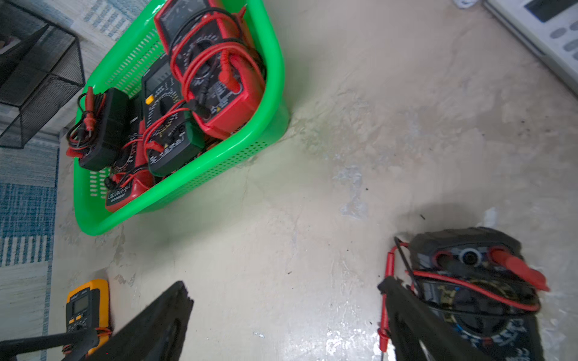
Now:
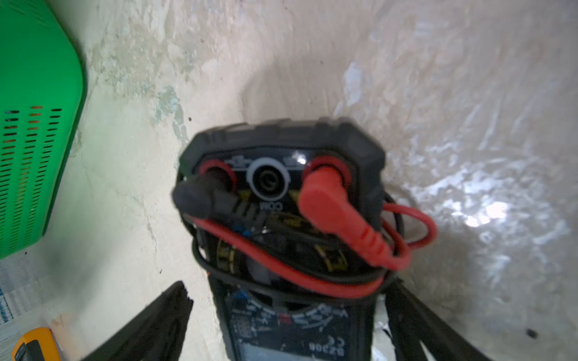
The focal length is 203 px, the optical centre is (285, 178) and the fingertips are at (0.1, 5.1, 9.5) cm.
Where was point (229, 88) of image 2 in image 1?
[405, 186]
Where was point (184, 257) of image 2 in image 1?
[320, 270]
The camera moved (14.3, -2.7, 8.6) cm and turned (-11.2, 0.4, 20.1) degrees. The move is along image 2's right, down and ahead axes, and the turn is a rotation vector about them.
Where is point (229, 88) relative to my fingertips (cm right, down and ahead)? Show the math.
In image 1: (405, 186)
Lens distortion: small
Corrected for the turn = (405, 186) rotated by (11.2, -0.4, -20.1) degrees = (395, 104)
Disparity in x = 395 − 229 = 166 px
Pixels from centre = 395 − 285 = 110 px
Depth = (focal length × move right − pixels from centre × move ahead) / disparity = (203 × 14.3 − 110 × 8.6) / 166 = (2902.9 − 946) / 166 = 1956.9 / 166 = 11.8 cm
Right of the camera ≈ -3.2 cm
Down from the camera ≈ -4.8 cm
Offset = (right, down, depth) − fingertips = (-3.2, -4.8, 11.8) − (0.1, 5.1, 9.5) = (-3.3, -9.9, 2.3) cm
Is that point where the fingertips would close? no
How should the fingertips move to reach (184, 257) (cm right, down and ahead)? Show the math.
In image 1: (320, 270)
Lens distortion: small
Corrected for the turn = (320, 270) rotated by (11.2, -0.4, -20.1) degrees = (338, 210)
Disparity in x = 338 − 184 = 154 px
Pixels from centre = 338 − 285 = 53 px
Depth = (focal length × move right − pixels from centre × move ahead) / disparity = (203 × 14.3 − 53 × 8.6) / 154 = (2902.9 − 455.8) / 154 = 2447.1 / 154 = 15.9 cm
Right of the camera ≈ -7.8 cm
Down from the camera ≈ 5.7 cm
Offset = (right, down, depth) − fingertips = (-7.8, 5.7, 15.9) − (0.1, 5.1, 9.5) = (-7.9, 0.6, 6.4) cm
Is that point where the fingertips would close? no
